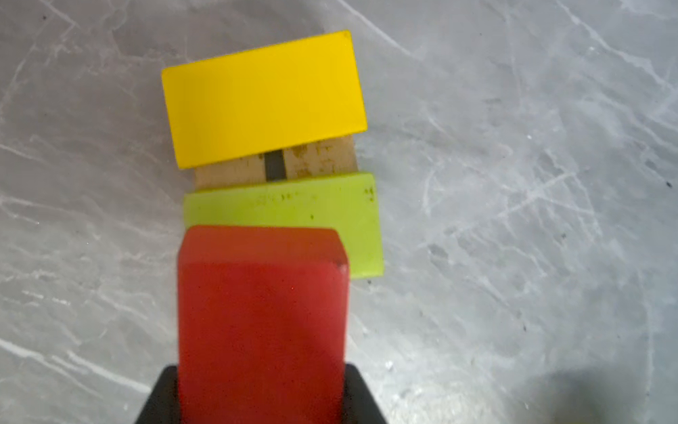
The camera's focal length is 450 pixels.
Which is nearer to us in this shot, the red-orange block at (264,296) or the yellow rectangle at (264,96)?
The red-orange block
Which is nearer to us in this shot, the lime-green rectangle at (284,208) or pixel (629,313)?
The lime-green rectangle at (284,208)
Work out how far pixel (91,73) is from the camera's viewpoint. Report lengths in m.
0.152 metres
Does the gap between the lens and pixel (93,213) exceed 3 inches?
Yep
